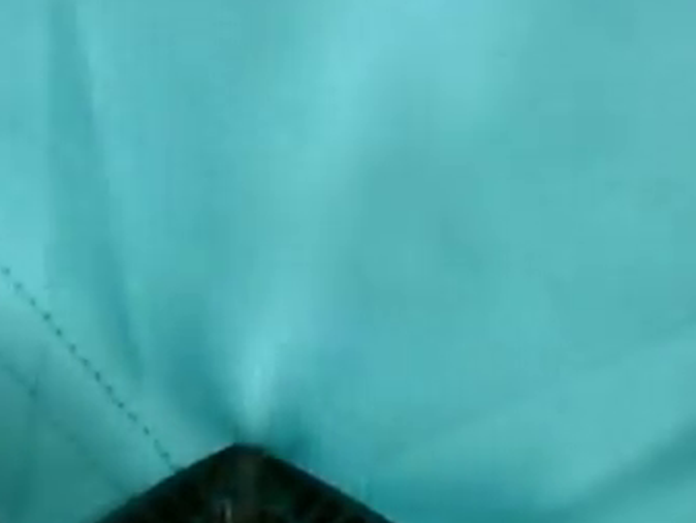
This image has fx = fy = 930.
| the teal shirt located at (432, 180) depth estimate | 12 cm. |
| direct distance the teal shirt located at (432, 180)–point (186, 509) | 5 cm. |
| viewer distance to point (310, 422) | 13 cm. |
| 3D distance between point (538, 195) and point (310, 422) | 4 cm. |
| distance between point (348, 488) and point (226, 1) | 7 cm. |
